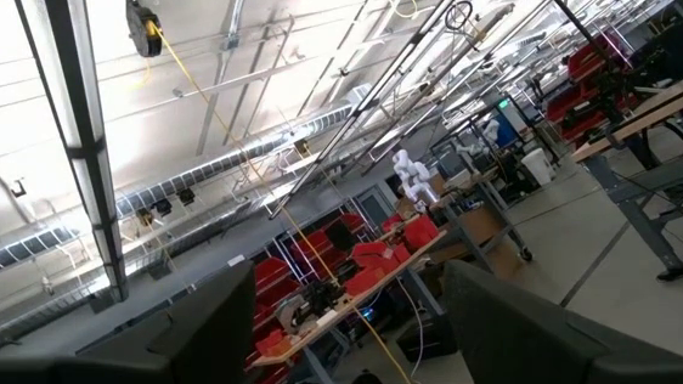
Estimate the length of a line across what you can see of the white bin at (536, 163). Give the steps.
True size ≈ 45.0 cm
Edge pixels: (530, 153), (550, 179)
Size in pixels = √((550 - 530)² + (179 - 153)²) = 33 px
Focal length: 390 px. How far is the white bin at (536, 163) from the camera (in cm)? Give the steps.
Distance = focal length · true size / size in pixels = 390 · 45.0 / 33 = 531.8 cm
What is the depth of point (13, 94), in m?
2.301
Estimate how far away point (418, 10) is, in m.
4.291
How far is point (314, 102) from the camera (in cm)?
496.7
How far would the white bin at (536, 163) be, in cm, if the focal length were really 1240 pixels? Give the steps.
Distance = focal length · true size / size in pixels = 1240 · 45.0 / 33 = 1690.9 cm
